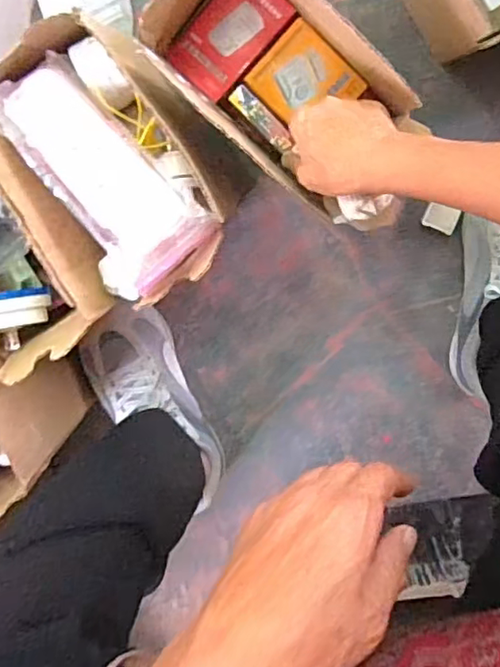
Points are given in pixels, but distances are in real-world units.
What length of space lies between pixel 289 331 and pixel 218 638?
421 mm

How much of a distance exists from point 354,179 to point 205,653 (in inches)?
10.64

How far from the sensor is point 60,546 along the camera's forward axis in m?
0.44

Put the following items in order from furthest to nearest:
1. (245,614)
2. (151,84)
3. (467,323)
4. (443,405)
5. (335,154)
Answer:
1. (443,405)
2. (467,323)
3. (151,84)
4. (335,154)
5. (245,614)

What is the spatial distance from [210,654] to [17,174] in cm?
35.5

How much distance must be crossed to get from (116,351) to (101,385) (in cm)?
3.9

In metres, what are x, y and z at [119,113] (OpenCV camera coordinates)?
(-0.100, -0.172, 0.434)

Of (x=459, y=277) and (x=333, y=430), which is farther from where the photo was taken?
(x=333, y=430)

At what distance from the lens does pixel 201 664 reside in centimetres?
23.6

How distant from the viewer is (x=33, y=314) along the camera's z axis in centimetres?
52.0

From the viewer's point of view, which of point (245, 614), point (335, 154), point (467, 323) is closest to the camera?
point (245, 614)

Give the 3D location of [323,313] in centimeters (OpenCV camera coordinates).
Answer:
(8.4, -2.6, 63.1)

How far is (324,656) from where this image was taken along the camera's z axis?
234 millimetres

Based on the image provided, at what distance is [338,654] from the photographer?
23.7 centimetres

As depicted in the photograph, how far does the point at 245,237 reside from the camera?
0.61 meters

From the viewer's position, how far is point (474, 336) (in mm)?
540

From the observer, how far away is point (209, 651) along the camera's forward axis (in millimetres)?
238

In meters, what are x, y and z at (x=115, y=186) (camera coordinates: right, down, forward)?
(-0.099, -0.112, 0.424)

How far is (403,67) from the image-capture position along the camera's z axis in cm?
54.1

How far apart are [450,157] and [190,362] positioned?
1.315 ft

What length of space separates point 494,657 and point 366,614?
51mm

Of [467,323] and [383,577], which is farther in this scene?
[467,323]
